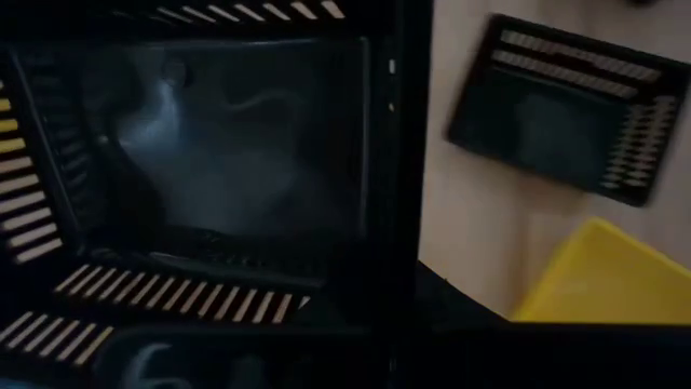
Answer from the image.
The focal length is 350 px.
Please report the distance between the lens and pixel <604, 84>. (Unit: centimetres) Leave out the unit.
29.5

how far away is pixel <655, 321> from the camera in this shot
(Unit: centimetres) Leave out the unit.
28.8

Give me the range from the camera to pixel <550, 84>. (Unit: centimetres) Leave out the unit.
31.9

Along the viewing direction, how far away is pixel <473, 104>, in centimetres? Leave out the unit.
32.6

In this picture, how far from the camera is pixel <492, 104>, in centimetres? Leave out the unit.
32.4

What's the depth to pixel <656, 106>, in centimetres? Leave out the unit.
28.1

